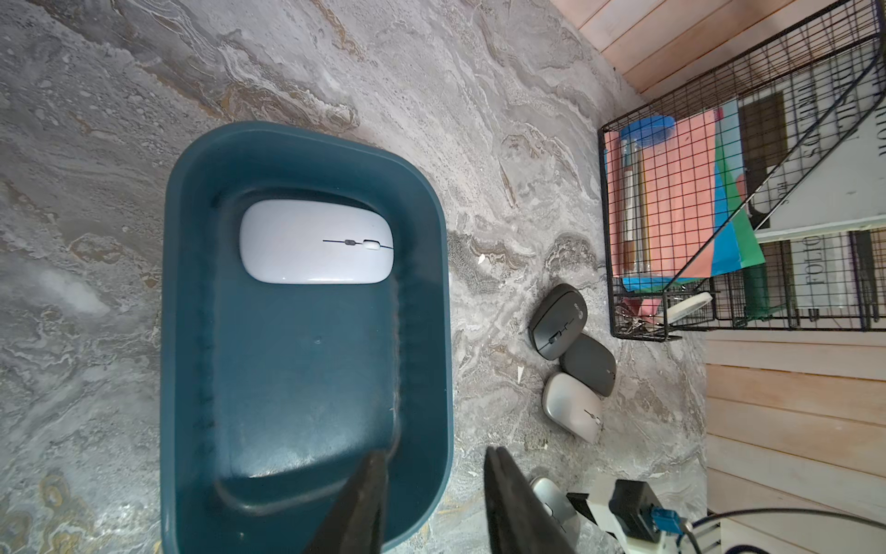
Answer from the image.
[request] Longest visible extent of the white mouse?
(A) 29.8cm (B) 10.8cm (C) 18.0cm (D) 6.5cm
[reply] (B) 10.8cm
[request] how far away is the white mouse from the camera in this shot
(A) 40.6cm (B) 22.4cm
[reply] (B) 22.4cm
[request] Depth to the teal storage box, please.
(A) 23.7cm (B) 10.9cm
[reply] (A) 23.7cm
